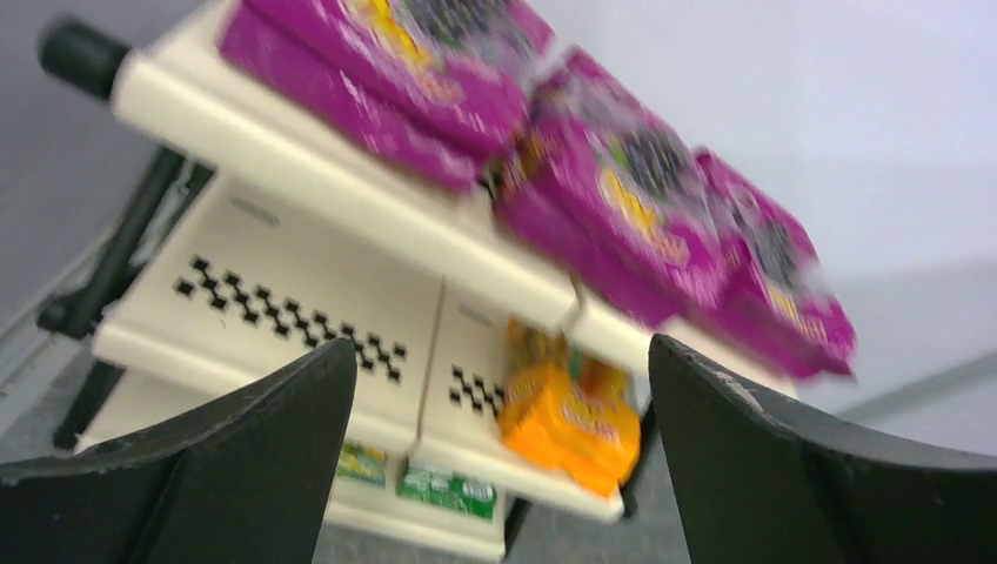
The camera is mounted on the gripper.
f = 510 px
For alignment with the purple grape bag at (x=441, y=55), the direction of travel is left.
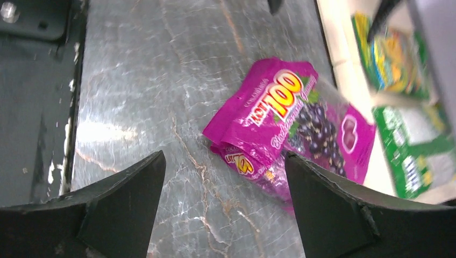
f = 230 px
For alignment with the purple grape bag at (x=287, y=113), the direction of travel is right.
